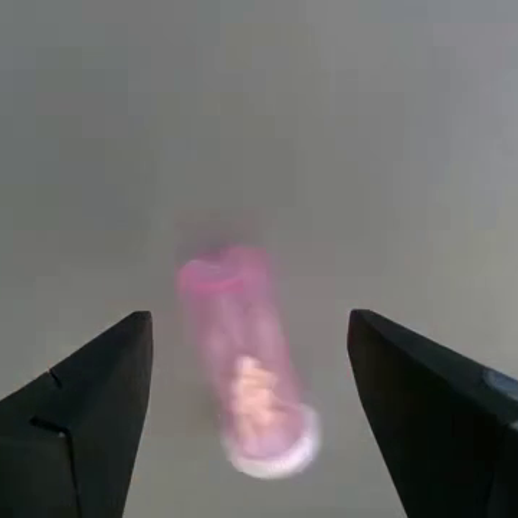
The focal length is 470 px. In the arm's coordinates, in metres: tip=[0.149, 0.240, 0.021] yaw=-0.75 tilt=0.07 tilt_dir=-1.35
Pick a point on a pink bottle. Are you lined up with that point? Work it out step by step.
Pink bottle: at (246, 359)
Going straight down, the gripper lands at: (251, 296)
Gap right in the picture: about -0.001 m
Gap up in the picture: about -0.018 m
Picture right, in the arm's axes = (cos(yaw), sin(yaw)) = (cos(-0.75), sin(-0.75)) = (0.732, -0.682)
Picture up, in the arm's axes = (-sin(yaw), cos(yaw)) = (0.682, 0.732)
Move = gap right * picture right + gap up * picture up = -0.001 * (0.732, -0.682) + (-0.018) * (0.682, 0.732) = (-0.013, -0.012) m
Target = tip + move = (0.149, 0.240) + (-0.013, -0.012) = (0.136, 0.228) m
Distance to move = sqrt((-0.013)^2 + (-0.012)^2) = 0.018 m
Lined up (within 0.02 m)? 0.018 < 0.02, so yes
